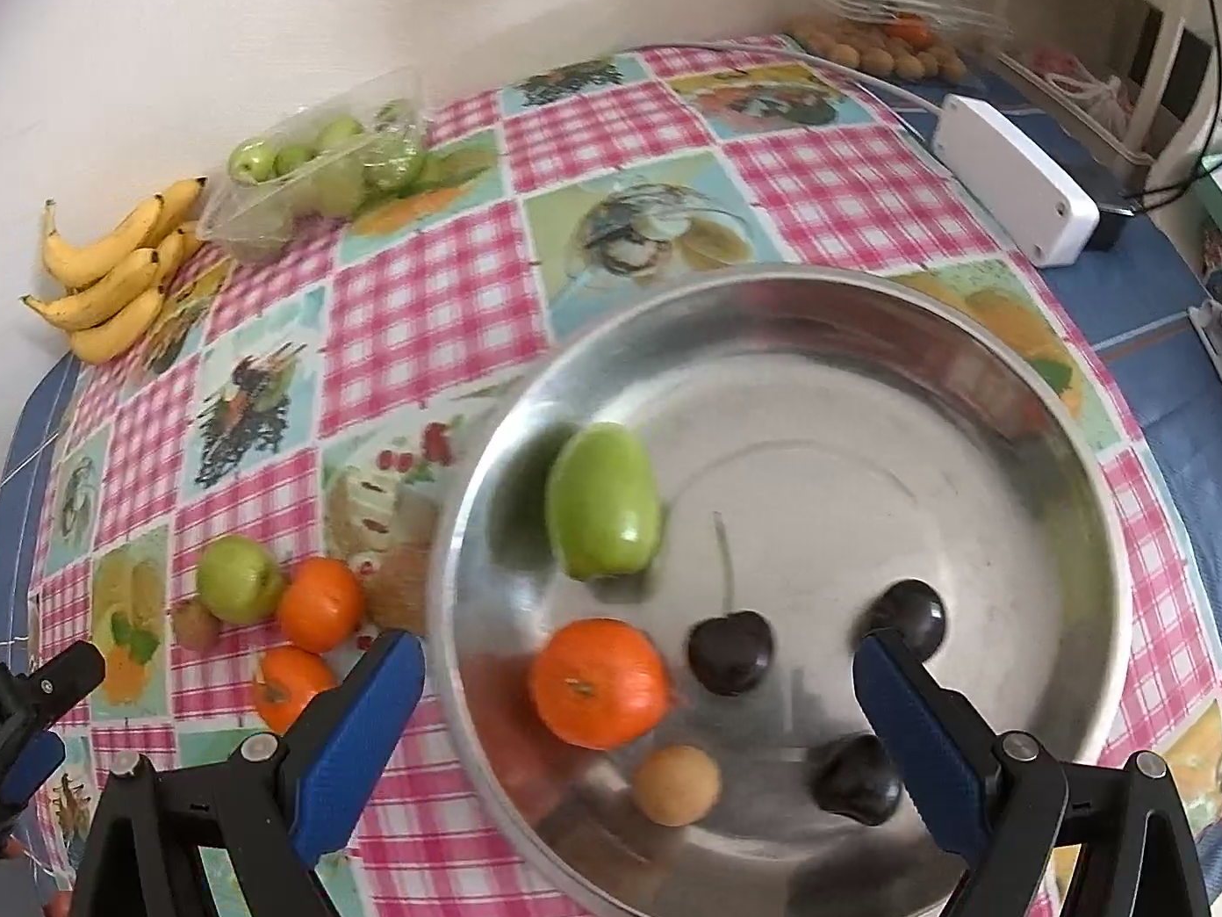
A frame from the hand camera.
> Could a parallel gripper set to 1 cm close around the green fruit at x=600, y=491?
Nope.
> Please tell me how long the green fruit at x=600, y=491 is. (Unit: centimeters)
Approximately 5.0 cm.
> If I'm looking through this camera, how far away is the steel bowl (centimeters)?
Approximately 19.1 cm.
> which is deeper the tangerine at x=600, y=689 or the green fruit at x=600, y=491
The green fruit.
